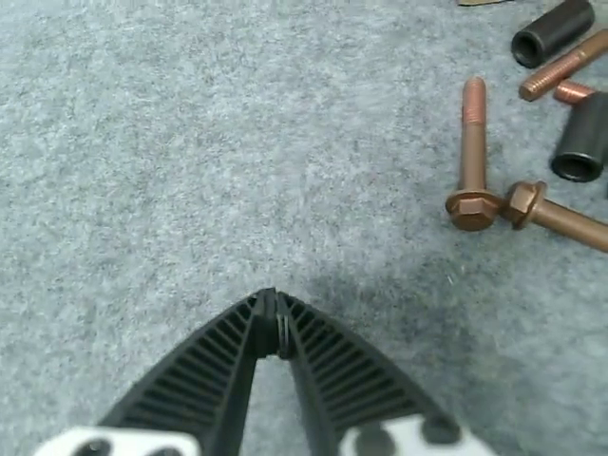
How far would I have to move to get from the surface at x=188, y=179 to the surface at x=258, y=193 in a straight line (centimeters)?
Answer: 3.4
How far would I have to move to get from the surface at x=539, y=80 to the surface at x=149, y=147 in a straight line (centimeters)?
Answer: 18.2
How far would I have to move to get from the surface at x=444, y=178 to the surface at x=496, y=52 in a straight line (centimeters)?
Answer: 7.6
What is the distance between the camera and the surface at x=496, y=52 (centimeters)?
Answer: 21.0
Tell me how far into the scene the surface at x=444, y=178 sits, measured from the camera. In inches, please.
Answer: 7.3
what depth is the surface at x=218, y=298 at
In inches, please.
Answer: 6.8
